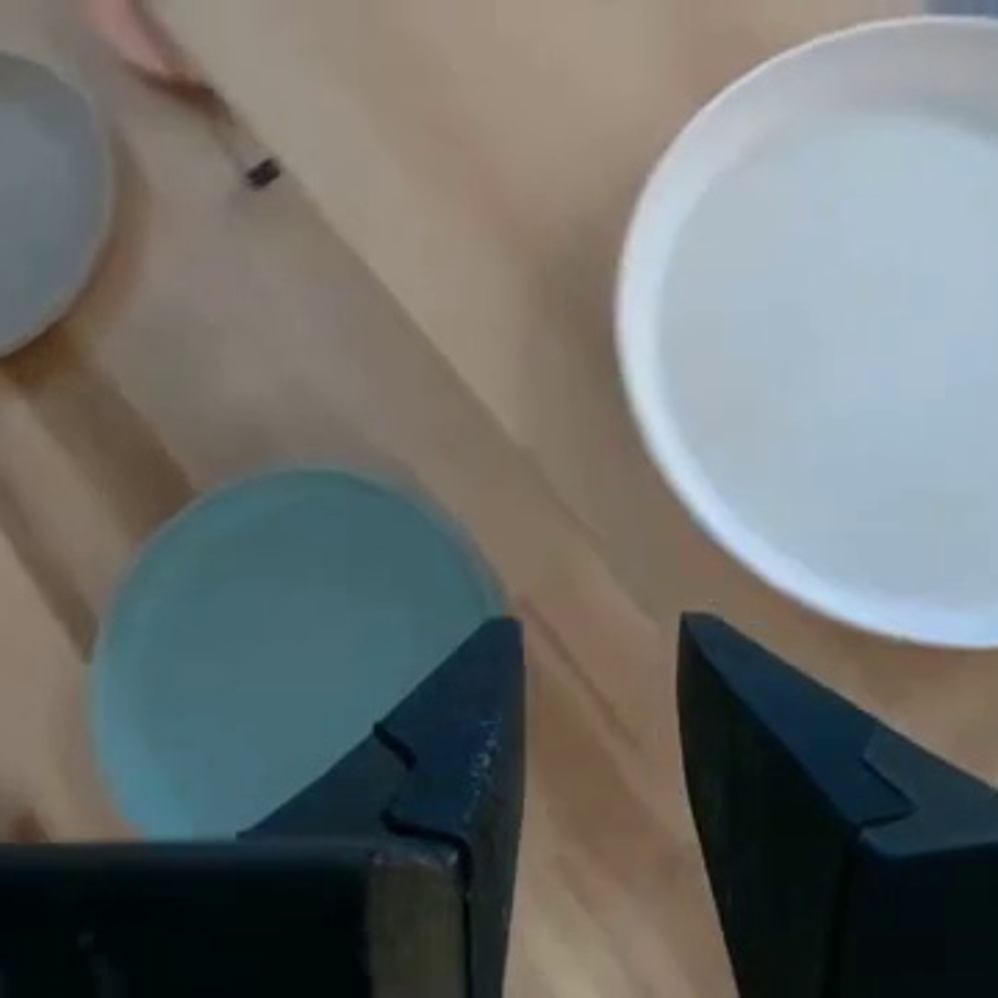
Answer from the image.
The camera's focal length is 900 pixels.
Calculate the tool-frame translation, excluding approach, that aligns the gripper with the white plate at (x=974, y=309). Answer: right 4.8 in and up 0.7 in
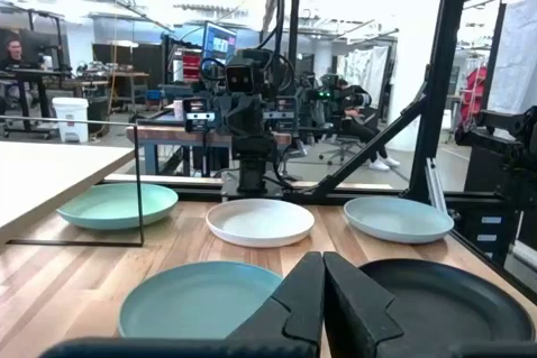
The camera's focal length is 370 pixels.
Calculate the tool-frame translation, excluding approach, that aligns the gripper with the black plate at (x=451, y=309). Answer: right 7.0 in and down 8.2 in
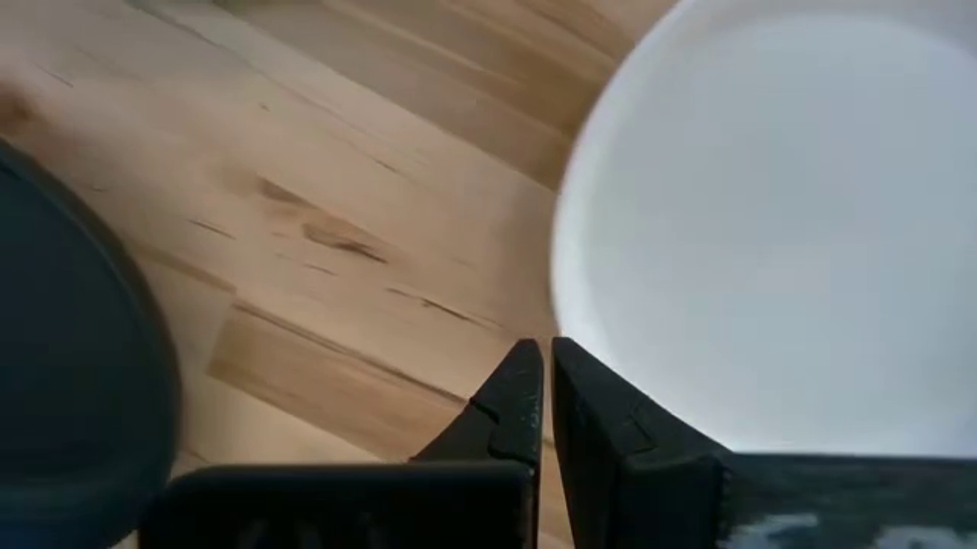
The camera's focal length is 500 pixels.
Calculate the tool-frame translation, excluding approach, that aligns the gripper with the white plate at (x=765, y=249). Answer: right 3.1 in and up 0.2 in
